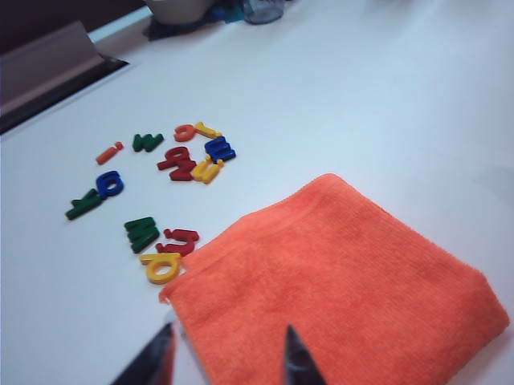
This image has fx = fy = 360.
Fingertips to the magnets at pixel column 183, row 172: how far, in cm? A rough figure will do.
25 centimeters.
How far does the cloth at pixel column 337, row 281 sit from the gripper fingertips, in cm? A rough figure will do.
13 centimeters.
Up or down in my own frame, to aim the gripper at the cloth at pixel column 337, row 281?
Down.
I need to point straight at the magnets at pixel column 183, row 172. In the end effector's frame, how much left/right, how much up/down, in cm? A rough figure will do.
Left 7 centimeters, down 7 centimeters.
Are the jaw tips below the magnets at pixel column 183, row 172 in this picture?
Yes.
